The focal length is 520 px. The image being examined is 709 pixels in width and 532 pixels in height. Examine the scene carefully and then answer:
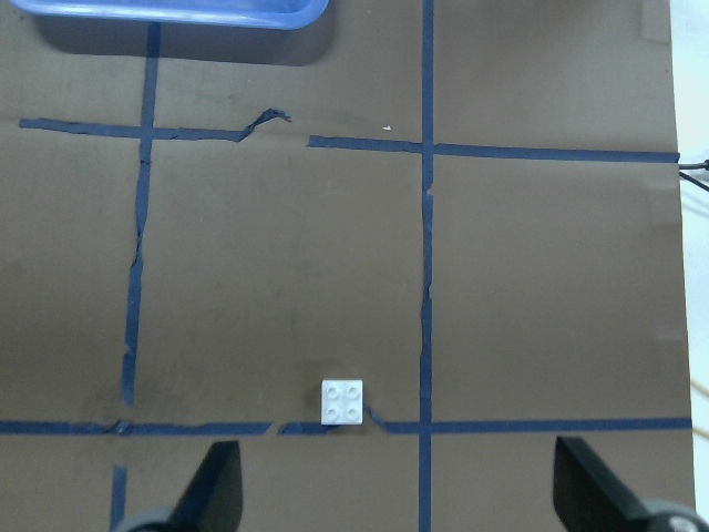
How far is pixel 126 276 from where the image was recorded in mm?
413

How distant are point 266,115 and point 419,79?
0.457ft

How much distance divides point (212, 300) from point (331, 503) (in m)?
0.187

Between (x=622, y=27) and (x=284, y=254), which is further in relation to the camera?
(x=622, y=27)

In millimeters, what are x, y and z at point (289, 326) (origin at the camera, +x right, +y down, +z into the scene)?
(-55, 49, 421)

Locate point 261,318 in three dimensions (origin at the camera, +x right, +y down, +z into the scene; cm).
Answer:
(-7.7, 4.3, 42.0)

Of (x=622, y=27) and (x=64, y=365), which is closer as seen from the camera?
(x=64, y=365)

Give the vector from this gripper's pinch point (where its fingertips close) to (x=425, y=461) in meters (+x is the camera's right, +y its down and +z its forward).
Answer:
(0.044, 0.101, 0.259)

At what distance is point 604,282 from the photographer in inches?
17.84

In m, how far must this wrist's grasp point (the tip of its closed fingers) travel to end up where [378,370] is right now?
0.266

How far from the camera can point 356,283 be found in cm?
43.1

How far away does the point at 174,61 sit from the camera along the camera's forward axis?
0.437 meters

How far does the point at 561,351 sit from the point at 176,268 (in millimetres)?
330

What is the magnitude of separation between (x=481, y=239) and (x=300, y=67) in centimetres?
21.7

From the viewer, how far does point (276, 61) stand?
446 millimetres

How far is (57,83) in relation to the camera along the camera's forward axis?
425mm

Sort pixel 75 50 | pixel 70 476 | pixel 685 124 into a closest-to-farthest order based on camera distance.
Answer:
pixel 70 476 < pixel 75 50 < pixel 685 124

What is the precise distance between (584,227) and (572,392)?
0.144 meters

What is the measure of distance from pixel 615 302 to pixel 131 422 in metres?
0.415

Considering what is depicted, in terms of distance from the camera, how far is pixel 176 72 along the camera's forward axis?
0.436 metres

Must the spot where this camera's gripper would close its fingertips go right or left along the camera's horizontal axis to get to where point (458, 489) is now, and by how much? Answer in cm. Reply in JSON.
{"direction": "right", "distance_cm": 7.1}

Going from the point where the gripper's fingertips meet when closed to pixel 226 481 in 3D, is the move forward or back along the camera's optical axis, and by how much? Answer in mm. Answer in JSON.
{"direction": "back", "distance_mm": 30}

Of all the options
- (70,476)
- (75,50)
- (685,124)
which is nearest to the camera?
(70,476)

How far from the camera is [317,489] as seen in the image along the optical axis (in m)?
0.408

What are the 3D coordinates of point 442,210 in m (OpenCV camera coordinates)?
(0.074, -0.049, 0.446)

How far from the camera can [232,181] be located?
16.96 inches
